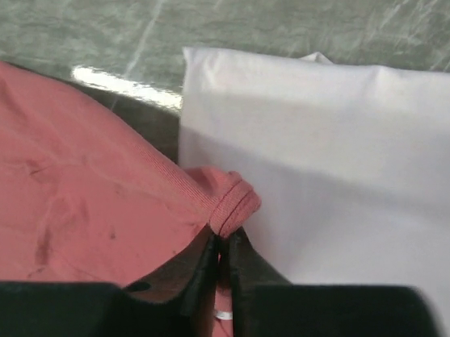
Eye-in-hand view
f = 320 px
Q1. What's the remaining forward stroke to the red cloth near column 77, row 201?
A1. About 9.3cm.

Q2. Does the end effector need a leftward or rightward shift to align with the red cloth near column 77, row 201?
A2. Left.

